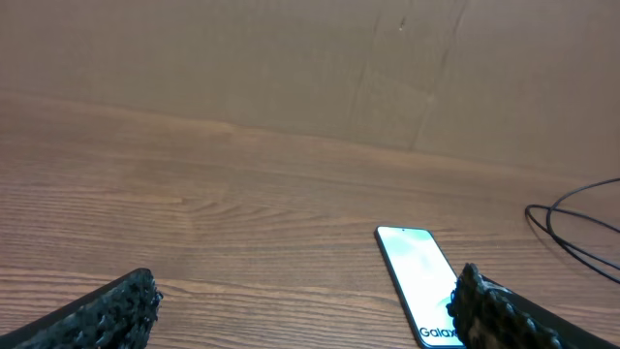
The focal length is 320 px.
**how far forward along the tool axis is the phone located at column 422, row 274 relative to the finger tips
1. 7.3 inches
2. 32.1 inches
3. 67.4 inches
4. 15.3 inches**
1.

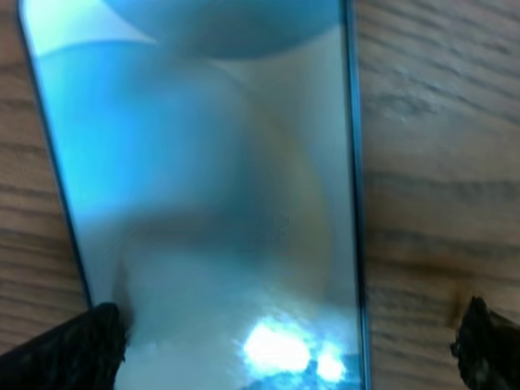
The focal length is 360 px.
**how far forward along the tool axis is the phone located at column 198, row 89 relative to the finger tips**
0.5 inches

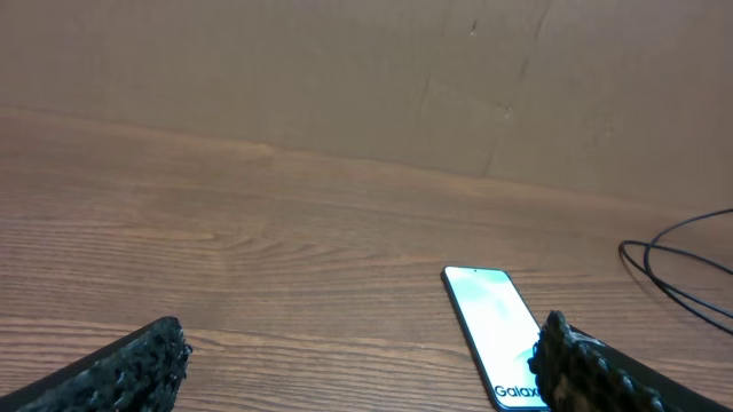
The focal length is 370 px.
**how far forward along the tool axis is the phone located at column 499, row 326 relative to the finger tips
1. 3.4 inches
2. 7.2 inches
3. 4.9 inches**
2.

